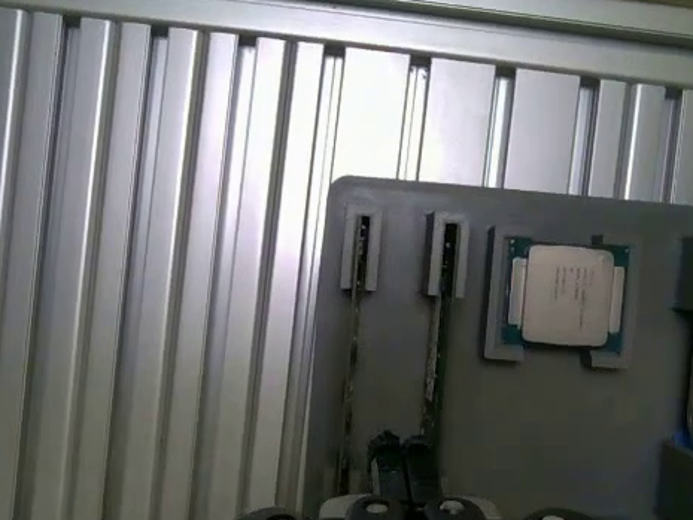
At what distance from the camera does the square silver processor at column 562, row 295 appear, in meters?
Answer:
About 0.247 meters.
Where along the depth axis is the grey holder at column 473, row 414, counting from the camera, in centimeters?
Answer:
About 25.9 centimeters.
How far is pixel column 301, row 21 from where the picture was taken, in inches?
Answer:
About 10.7 inches.
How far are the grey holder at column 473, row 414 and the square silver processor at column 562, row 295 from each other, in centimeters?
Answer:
About 6.6 centimeters.
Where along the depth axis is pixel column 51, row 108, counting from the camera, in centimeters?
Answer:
About 26.8 centimeters.
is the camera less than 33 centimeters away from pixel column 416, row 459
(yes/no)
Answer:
Yes.
